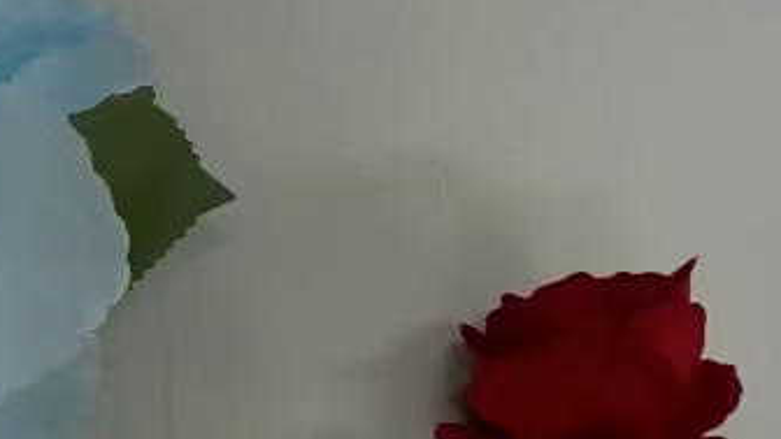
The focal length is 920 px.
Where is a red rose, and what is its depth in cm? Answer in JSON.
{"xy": [579, 375], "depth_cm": 25.9}
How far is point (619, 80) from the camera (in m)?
0.35
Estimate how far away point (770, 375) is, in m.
0.38
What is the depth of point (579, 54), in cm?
34.5
